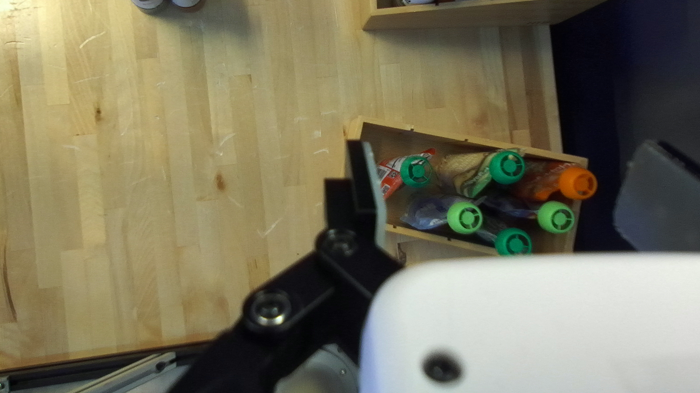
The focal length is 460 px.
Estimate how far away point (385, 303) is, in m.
0.09
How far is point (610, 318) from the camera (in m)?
0.07
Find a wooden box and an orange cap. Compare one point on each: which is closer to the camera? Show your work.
Wooden box: pixel (398, 140), depth: about 60.6 cm
Orange cap: pixel (577, 181), depth: about 45.0 cm
Compare the depths: 45.0 < 60.6
Closer: orange cap
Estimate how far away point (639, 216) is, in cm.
14.8
